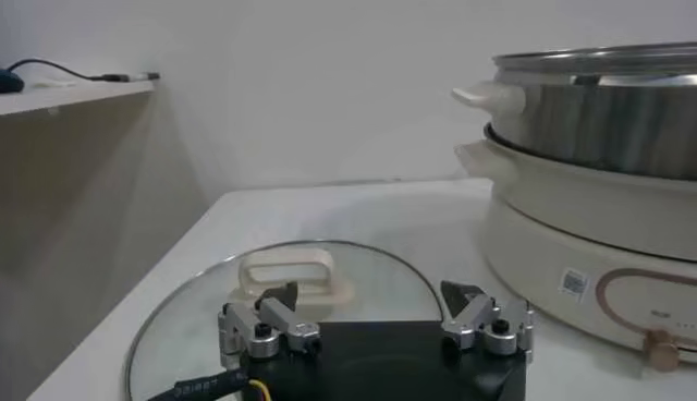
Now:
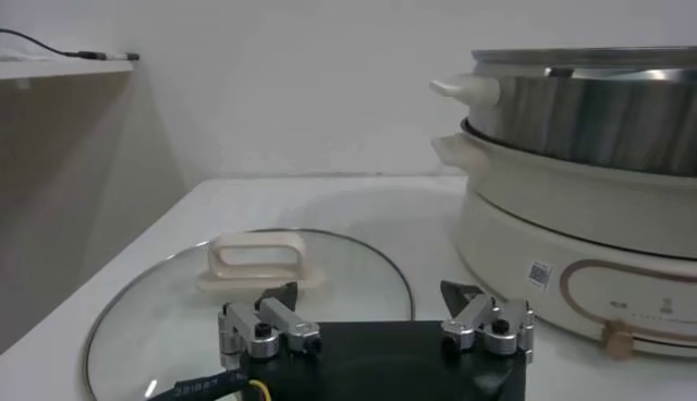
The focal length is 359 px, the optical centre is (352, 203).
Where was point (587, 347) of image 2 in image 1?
[629, 357]
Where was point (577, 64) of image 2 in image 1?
[605, 72]
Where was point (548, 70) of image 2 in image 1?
[573, 78]
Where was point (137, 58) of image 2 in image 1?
[157, 77]
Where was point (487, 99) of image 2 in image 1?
[512, 109]
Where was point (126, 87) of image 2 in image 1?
[147, 106]
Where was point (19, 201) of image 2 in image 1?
[52, 220]
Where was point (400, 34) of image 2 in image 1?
[414, 39]
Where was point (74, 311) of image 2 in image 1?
[113, 331]
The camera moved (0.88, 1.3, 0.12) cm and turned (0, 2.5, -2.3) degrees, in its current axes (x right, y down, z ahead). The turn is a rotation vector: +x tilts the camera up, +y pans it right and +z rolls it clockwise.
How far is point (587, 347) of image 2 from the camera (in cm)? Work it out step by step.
In image 1: (629, 357)
Lens distortion: small
Corrected for the turn = (629, 357) rotated by (0, -2.5, 2.3) degrees = (599, 363)
Shift in y = 363 - 347 = 16 px
Pixels from centre = 363 - 203 = 160 px
Depth = (focal length * move down - pixels from centre * move ahead) / shift = (359 * 1.3 - 160 * 0.12) / 16 = (466.7 - 19.2) / 16 = 447.5 / 16 = 28.0 cm
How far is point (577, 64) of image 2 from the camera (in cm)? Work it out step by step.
In image 1: (605, 72)
Lens distortion: small
Corrected for the turn = (605, 72) rotated by (0, -2.5, 2.3) degrees = (587, 85)
Shift in y = 85 - 64 = 21 px
Pixels from centre = 85 - 203 = -118 px
Depth = (focal length * move down - pixels from centre * move ahead) / shift = (359 * 1.3 - (-118) * 0.12) / 21 = (466.7 - (-14.16)) / 21 = 480.86 / 21 = 22.9 cm
